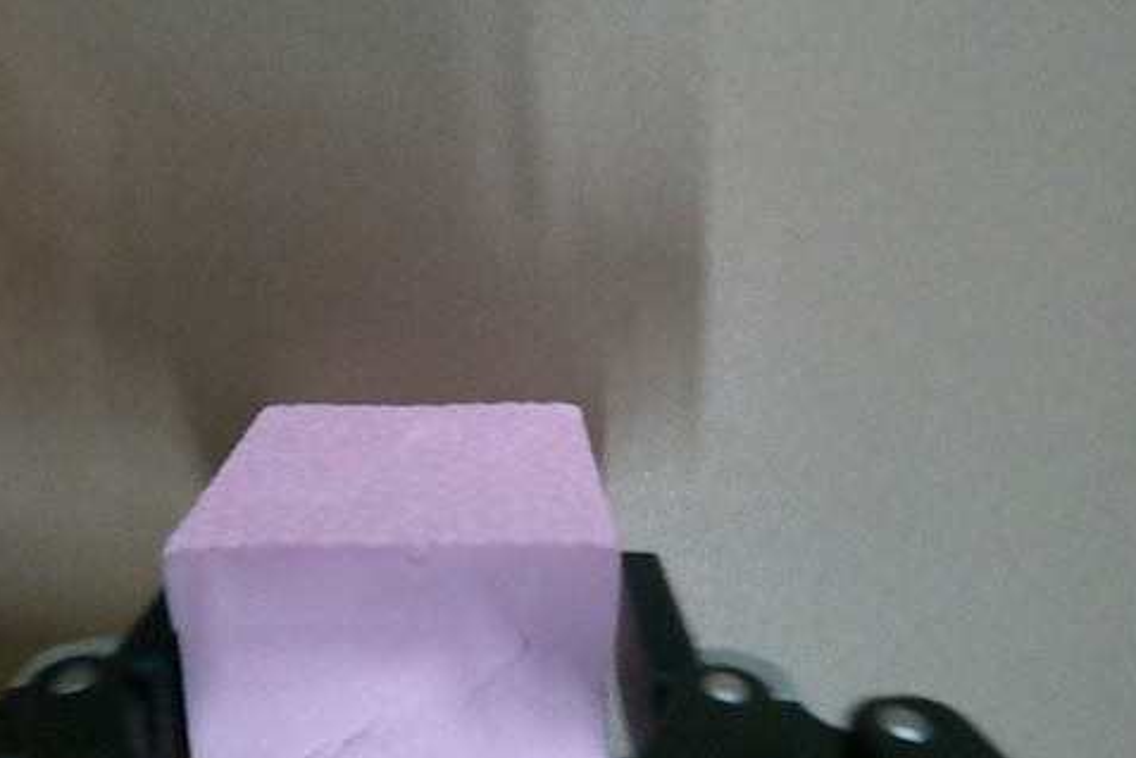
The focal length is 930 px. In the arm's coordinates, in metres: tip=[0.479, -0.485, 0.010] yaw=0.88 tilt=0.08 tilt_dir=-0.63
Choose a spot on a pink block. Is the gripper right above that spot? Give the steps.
Pink block: at (394, 623)
Going straight down, the gripper lands at: (425, 622)
Error right in the picture ≈ -0.001 m
Error up in the picture ≈ 0.025 m
Picture right, in the arm's axes = (cos(yaw), sin(yaw)) = (cos(0.88), sin(0.88)) = (0.637, 0.771)
Picture up, in the arm's axes = (-sin(yaw), cos(yaw)) = (-0.771, 0.637)
Move = error right * picture right + error up * picture up = -0.001 * (0.637, 0.771) + 0.025 * (-0.771, 0.637) = (-0.020, 0.015) m
New position = tip + move = (0.479, -0.485) + (-0.020, 0.015) = (0.459, -0.470) m
Length of the move = sqrt((-0.020)^2 + 0.015^2) = 0.025 m
Lined up (within 0.02 m)? 0.025 >= 0.02, so no
